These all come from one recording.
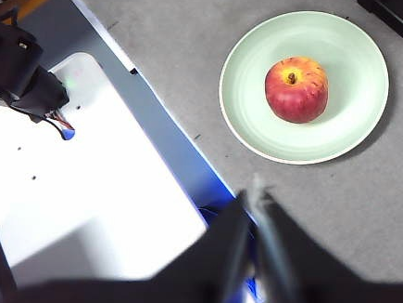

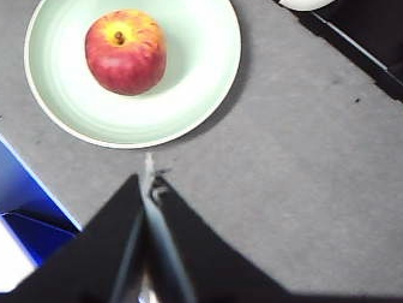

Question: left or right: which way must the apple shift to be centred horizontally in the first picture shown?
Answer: left

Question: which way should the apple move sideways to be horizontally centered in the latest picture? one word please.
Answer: right

